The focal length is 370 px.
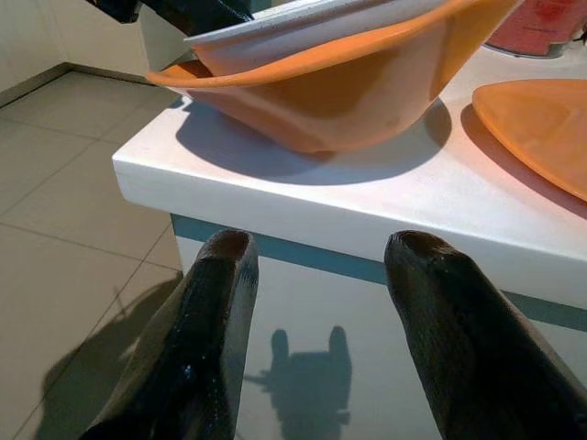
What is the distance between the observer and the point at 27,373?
860 mm

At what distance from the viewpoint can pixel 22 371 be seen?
2.825 ft

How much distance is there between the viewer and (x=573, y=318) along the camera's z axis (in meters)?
0.22

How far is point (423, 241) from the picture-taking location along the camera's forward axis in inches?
3.54

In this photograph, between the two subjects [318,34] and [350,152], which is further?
[350,152]

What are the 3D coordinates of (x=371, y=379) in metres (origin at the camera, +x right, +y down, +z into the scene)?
(0.072, 0.152, 0.343)

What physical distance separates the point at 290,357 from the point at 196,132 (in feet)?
0.76

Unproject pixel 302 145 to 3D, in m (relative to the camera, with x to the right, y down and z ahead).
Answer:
(0.005, -0.039, 0.203)

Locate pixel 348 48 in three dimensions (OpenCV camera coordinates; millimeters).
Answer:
(19, -57, 126)

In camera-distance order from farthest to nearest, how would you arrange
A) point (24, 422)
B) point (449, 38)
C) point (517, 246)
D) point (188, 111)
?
point (24, 422) → point (188, 111) → point (517, 246) → point (449, 38)

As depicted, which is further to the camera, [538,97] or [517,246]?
[538,97]

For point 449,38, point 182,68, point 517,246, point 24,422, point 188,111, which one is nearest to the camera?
point 449,38

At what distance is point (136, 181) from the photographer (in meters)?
0.22

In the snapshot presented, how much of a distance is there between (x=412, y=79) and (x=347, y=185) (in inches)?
2.83

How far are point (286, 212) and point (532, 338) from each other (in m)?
0.15

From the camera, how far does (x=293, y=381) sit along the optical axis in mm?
391

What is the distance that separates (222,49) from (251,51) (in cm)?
1.7

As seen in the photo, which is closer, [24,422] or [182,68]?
[182,68]

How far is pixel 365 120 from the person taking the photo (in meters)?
0.17

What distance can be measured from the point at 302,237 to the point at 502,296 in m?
0.15

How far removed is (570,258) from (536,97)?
0.17 meters

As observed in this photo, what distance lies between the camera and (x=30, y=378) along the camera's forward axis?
2.797 feet

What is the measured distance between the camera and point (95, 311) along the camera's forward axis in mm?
973
